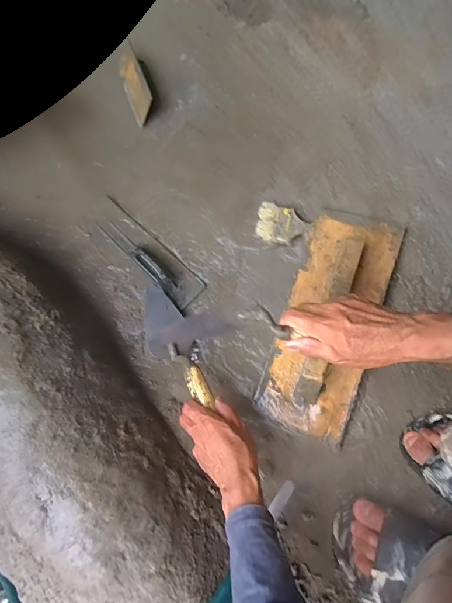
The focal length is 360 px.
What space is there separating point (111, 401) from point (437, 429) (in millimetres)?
492

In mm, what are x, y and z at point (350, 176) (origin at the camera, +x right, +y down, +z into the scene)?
(244, -244, 705)

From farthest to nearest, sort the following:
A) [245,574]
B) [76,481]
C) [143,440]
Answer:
[143,440] → [76,481] → [245,574]

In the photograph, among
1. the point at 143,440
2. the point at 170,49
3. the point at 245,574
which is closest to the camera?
the point at 245,574

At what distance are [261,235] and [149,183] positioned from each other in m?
0.26

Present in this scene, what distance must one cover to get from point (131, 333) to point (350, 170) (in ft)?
1.73

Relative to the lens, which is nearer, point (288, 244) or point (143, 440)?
point (143, 440)

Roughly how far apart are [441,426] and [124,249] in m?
0.62

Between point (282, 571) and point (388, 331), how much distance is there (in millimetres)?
280

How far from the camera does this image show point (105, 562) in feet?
1.46

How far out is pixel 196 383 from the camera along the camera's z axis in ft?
1.83

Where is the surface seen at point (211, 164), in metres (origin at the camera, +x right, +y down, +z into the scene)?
(-0.030, -0.285, 0.750)

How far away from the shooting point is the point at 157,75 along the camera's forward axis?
0.79 meters

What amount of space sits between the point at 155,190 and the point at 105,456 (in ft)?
1.66

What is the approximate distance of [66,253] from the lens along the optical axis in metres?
0.71

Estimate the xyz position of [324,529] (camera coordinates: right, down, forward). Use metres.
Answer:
(0.147, 0.339, 0.537)

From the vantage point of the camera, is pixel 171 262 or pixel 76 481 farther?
pixel 171 262

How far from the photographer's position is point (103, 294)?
692 millimetres

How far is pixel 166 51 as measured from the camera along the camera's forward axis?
79.5 cm

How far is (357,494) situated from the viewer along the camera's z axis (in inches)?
21.60

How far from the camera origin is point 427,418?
0.56 meters

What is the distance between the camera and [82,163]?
761 millimetres
